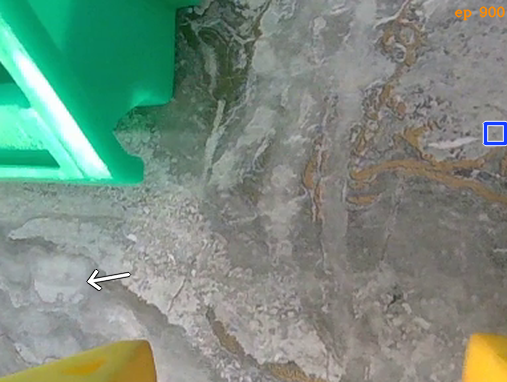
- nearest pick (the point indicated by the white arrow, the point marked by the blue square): point marked by the blue square
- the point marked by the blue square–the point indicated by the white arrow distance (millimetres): 123
